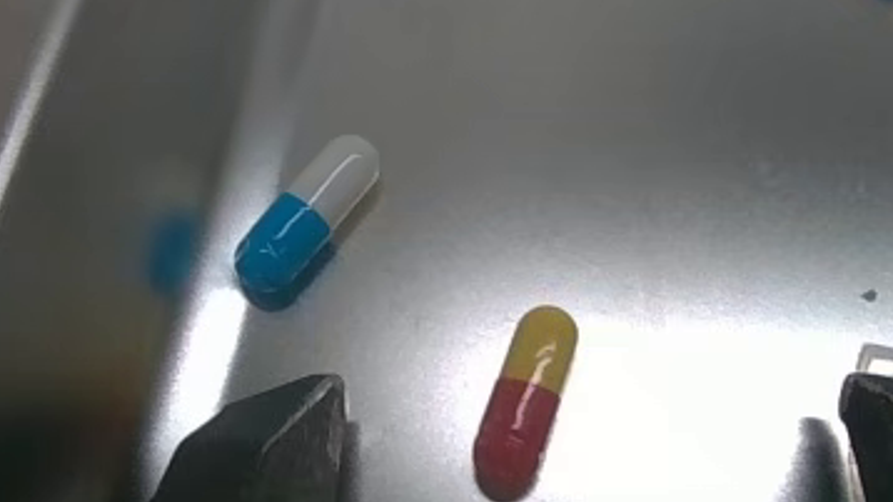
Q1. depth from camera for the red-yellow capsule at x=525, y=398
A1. 0.108 m

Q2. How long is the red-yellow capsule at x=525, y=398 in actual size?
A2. 0.023 m

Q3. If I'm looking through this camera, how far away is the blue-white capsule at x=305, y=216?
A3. 0.115 m

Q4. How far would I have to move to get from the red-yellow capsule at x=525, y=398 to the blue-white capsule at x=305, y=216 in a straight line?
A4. 0.034 m

